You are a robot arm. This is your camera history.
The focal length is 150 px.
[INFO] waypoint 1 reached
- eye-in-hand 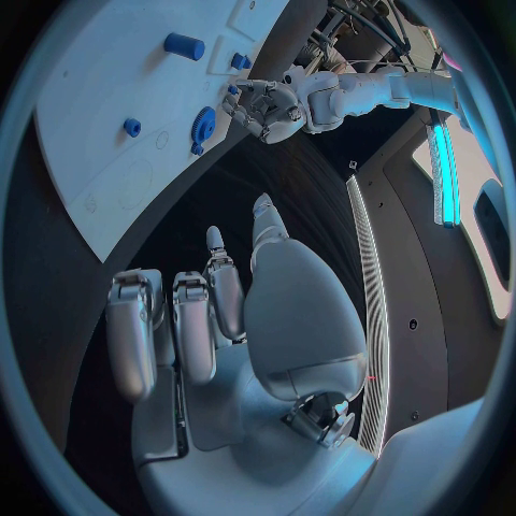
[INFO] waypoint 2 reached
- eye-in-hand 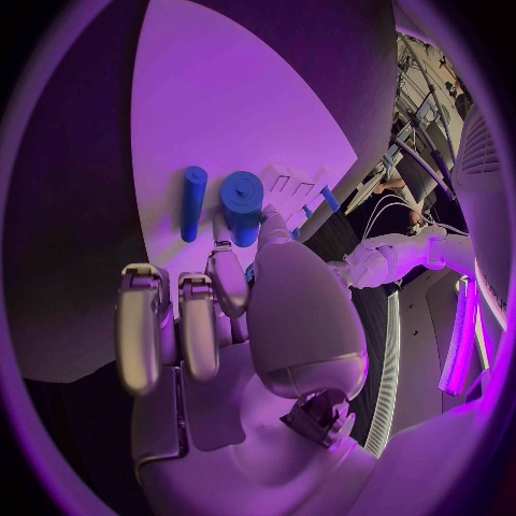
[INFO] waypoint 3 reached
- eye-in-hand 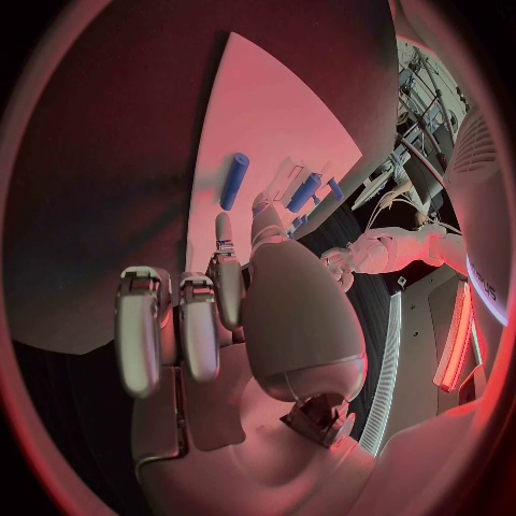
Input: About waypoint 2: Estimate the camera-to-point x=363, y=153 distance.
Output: approx. 27.2 cm
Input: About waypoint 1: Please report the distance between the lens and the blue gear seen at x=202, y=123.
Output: approx. 20.5 cm
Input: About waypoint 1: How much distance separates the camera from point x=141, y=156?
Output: approx. 13.6 cm
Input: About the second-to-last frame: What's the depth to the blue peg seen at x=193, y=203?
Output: approx. 8.7 cm
